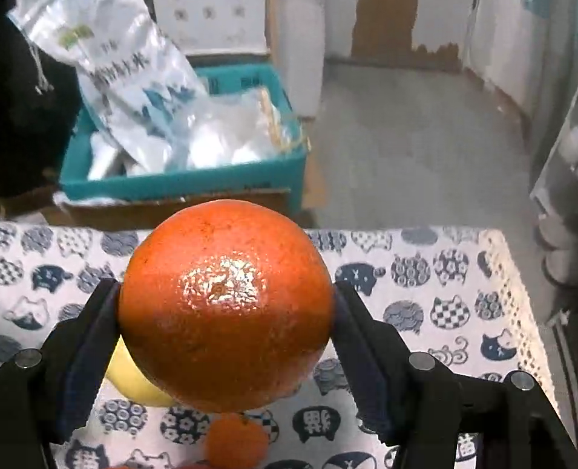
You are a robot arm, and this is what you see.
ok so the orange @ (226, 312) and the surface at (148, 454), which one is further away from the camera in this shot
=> The surface at (148, 454) lies farther out.
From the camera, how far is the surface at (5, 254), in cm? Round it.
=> The depth is 32 cm.
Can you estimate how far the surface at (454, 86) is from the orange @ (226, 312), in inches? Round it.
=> Roughly 67 in in a straight line.
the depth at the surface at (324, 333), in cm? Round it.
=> Estimated at 11 cm.
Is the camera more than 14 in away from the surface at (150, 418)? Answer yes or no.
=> No
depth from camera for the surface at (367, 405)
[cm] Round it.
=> Around 8 cm.
